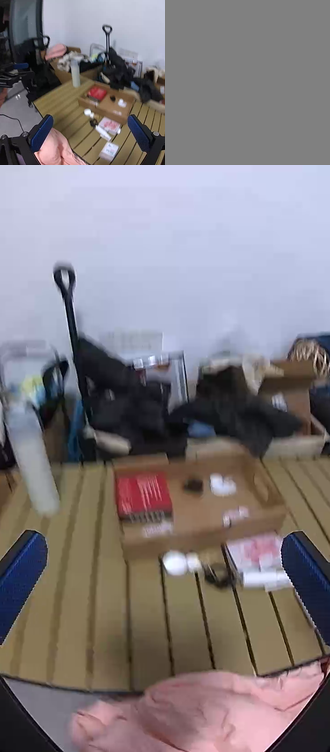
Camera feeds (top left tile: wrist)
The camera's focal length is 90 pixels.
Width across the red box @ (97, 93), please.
11.9 centimeters
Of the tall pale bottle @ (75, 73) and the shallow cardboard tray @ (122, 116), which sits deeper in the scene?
the tall pale bottle
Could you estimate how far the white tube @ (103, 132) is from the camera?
39.9 centimeters
